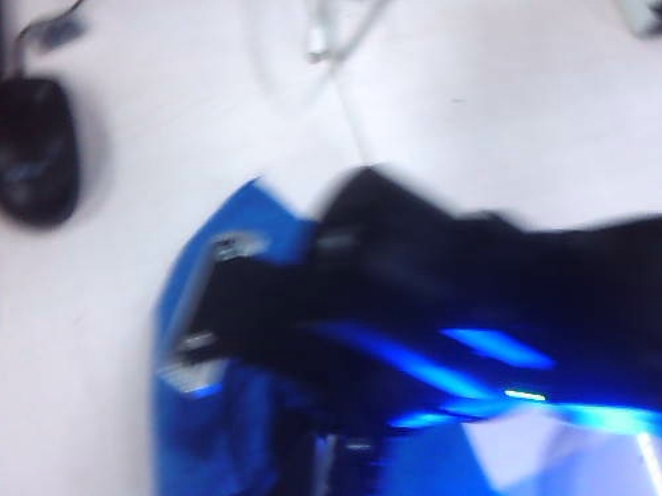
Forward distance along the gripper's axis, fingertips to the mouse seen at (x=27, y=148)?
27.9 cm
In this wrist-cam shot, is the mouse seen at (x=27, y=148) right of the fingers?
no
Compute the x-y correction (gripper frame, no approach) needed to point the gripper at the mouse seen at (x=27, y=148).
21.4 cm to the left, then 7.4 cm down
